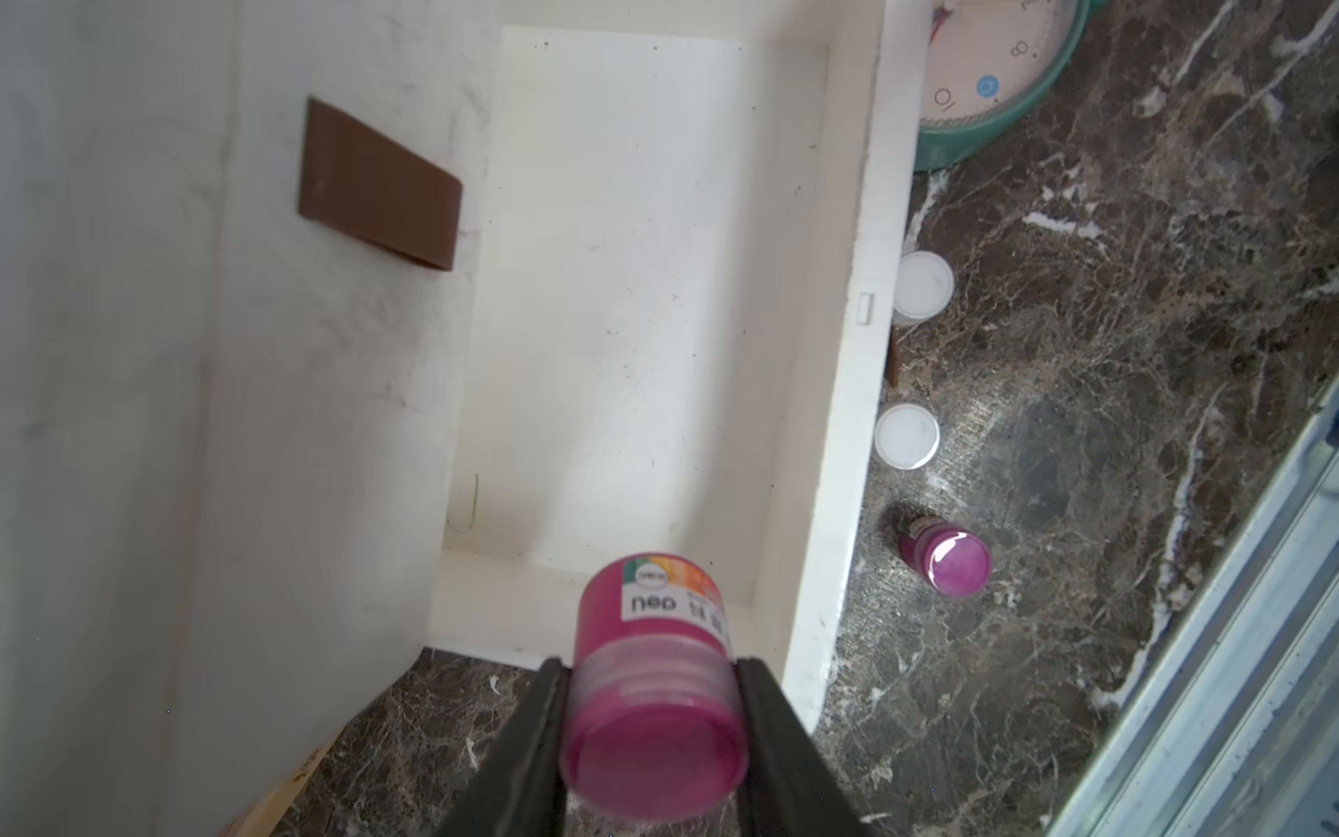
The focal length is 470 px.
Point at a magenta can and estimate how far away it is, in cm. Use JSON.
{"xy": [653, 762], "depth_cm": 7.4}
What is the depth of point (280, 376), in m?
0.10
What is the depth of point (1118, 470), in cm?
25.9
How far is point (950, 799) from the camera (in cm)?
27.6
